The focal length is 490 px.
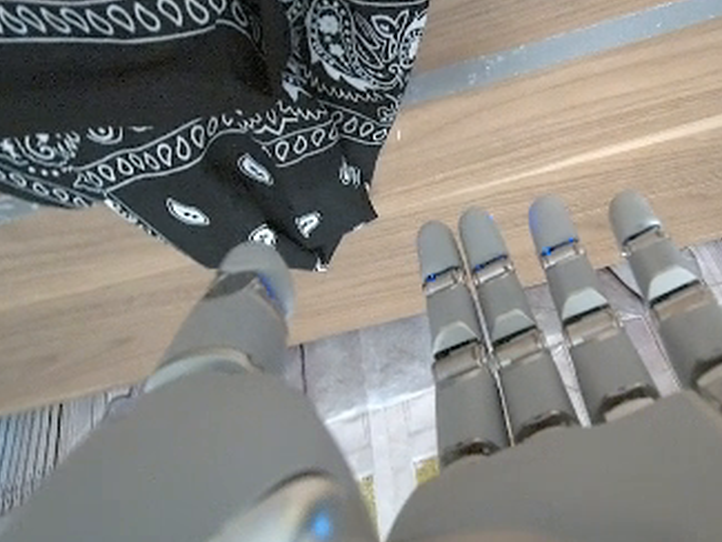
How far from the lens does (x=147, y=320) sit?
53.5cm

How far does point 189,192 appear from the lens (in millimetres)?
302

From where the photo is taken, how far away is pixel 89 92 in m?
0.252

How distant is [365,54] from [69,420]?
23.53 inches

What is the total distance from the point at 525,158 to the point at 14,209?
35.9cm

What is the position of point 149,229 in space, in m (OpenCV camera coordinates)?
(-0.118, -0.021, 0.333)

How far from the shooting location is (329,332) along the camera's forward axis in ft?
1.883

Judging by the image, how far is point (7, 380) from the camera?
616 mm

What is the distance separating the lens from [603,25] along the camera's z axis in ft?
0.936

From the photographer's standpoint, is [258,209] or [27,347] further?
[27,347]

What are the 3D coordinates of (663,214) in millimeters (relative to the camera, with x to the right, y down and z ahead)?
(288, -52, 426)

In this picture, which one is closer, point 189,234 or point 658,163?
point 189,234

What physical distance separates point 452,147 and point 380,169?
55 millimetres

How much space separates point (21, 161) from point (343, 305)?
0.273m

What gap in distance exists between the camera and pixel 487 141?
1.170 ft

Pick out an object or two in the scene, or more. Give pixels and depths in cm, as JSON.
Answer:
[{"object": "black bandana", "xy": [116, 49], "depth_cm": 24.4}]

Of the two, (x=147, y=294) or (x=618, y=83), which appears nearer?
(x=618, y=83)

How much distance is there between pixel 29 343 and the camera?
0.558m
